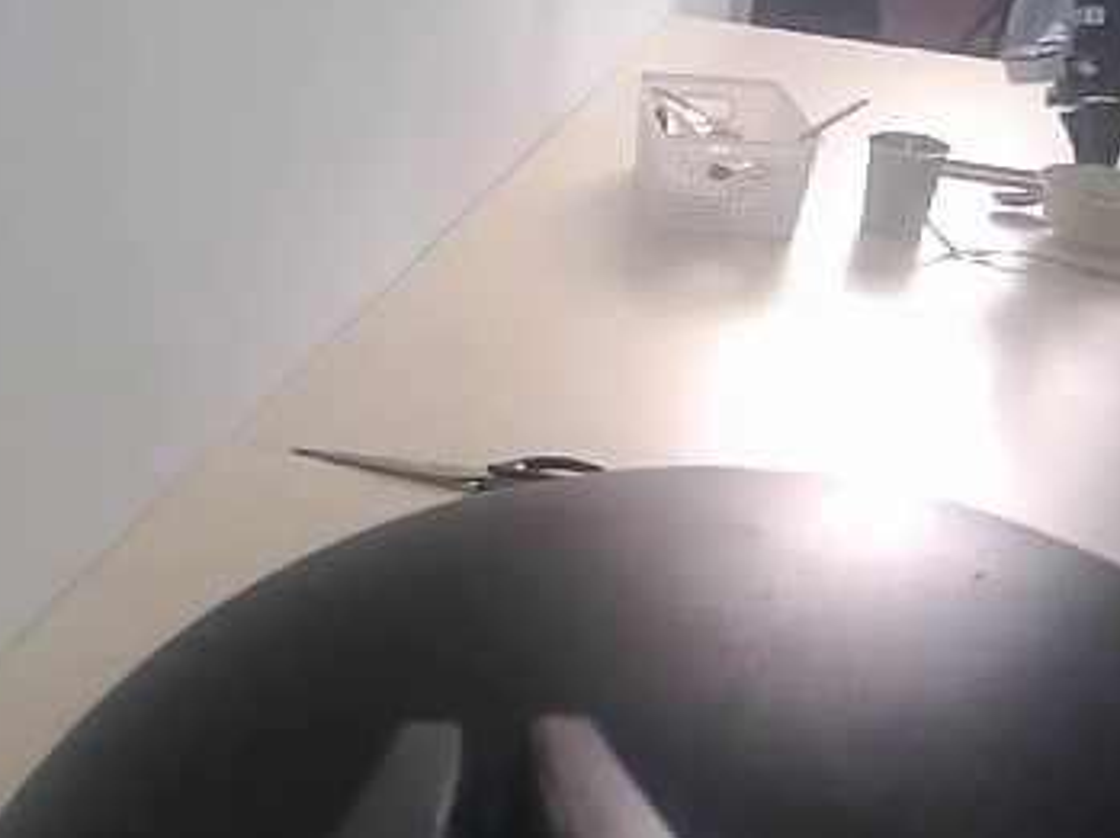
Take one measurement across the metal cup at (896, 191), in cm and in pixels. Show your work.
Real span ≈ 8.7 cm
Edges: (884, 243), (911, 134)
Apparent span = √((911 - 884)² + (243 - 134)²) = 112 px
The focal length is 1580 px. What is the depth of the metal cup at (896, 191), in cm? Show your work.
Depth = focal length × real span / apparent span = 1580 × 8.7 / 112 = 122.7 cm
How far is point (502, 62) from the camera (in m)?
1.226
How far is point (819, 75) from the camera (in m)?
1.657
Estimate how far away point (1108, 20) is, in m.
1.200
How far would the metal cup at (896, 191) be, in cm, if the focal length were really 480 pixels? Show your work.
Depth = focal length × real span / apparent span = 480 × 8.7 / 112 = 37.3 cm
